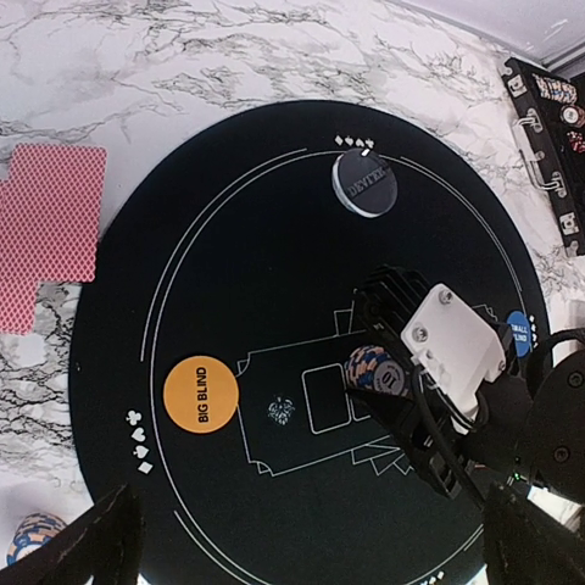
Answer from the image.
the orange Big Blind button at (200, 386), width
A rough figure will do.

5 cm

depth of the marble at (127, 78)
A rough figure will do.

26 cm

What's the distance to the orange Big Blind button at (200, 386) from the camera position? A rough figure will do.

25 cm

